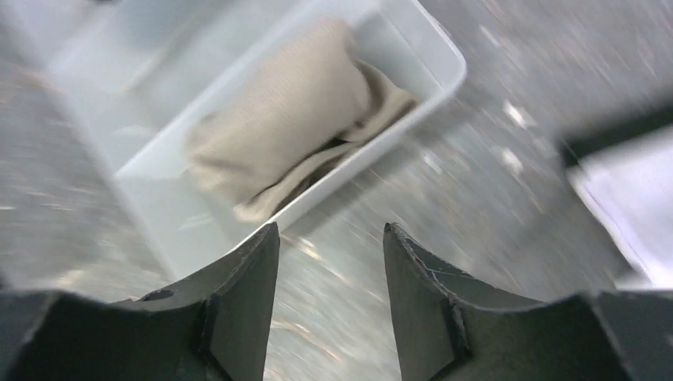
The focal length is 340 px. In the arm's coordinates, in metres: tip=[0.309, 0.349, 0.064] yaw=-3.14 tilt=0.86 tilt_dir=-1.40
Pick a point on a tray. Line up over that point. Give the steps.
Tray: at (397, 32)
Spot straight below the gripper: (351, 214)
Offset right in the picture ≈ 0.027 m
Offset up in the picture ≈ 0.107 m
Picture right, in the arm's axes = (cos(yaw), sin(yaw)) = (cos(-3.14), sin(-3.14)) = (-1.000, -0.002)
Picture up, in the arm's axes = (-sin(yaw), cos(yaw)) = (0.002, -1.000)
Move = offset right × picture right + offset up × picture up = 0.027 × (-1.000, -0.002) + 0.107 × (0.002, -1.000) = (-0.027, -0.107) m
Goal = tip + move = (0.309, 0.349) + (-0.027, -0.107) = (0.282, 0.242) m
Distance to move = √((-0.027)² + (-0.107)²) = 0.110 m
Lined up to begin with (within 0.02 m)? 0.110 ≥ 0.02, so no
